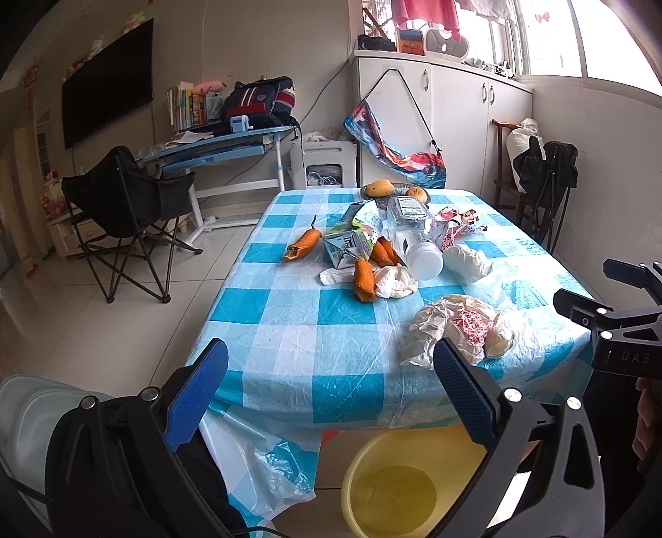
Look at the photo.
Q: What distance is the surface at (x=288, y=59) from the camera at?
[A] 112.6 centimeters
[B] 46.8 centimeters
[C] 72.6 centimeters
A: [A]
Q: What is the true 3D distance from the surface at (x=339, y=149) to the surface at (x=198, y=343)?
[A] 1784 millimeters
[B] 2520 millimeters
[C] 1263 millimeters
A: [C]
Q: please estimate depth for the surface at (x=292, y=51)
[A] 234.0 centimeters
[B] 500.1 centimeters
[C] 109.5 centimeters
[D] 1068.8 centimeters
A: [C]
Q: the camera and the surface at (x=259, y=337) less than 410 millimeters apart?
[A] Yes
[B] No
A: [A]
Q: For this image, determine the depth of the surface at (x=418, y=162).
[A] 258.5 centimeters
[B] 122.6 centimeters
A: [B]
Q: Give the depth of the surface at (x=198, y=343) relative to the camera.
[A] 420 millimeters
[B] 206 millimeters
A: [B]
